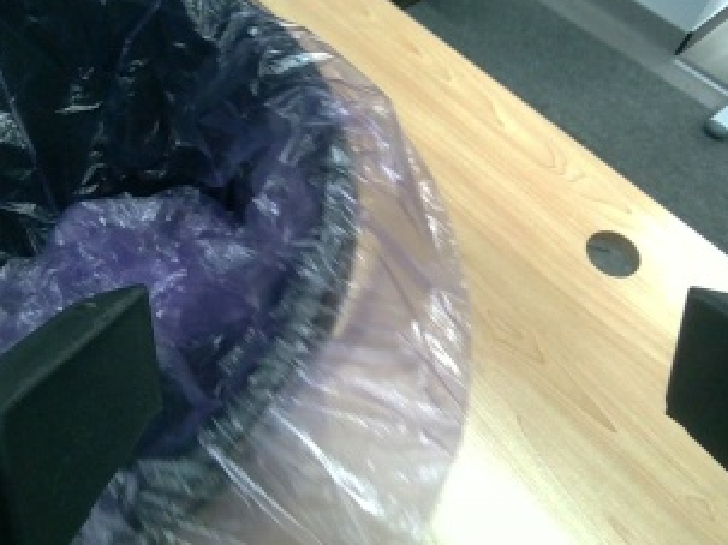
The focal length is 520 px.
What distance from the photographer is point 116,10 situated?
22.4 cm

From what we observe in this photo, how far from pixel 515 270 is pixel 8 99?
382 millimetres

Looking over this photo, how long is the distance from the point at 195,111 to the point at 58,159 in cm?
7.7

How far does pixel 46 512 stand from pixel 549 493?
0.380 meters

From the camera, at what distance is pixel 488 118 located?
555mm

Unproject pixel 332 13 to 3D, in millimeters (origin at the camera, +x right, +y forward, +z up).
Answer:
(-38, 630, 314)

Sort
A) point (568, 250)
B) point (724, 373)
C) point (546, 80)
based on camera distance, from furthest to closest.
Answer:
point (546, 80) > point (568, 250) > point (724, 373)

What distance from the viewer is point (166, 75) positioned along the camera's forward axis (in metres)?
0.238

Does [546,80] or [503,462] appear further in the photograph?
[546,80]

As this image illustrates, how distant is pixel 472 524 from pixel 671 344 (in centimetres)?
22.8

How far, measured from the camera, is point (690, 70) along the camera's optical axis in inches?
61.50

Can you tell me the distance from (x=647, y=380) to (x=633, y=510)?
0.102 meters

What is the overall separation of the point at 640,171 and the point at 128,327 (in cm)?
150.4

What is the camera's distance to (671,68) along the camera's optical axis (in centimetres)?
156.2

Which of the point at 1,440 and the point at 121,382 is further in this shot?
the point at 121,382

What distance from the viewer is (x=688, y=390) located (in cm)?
8.2

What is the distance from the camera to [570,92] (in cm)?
148.7

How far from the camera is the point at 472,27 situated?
5.270ft

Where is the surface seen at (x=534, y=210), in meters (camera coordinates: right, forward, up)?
(0.163, 0.498, 0.060)

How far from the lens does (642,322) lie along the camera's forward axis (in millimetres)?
444

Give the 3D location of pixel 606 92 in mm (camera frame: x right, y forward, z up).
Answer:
(698, 1496, 519)

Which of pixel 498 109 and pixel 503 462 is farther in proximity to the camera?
pixel 498 109

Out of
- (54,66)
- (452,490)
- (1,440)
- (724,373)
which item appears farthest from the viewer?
(452,490)
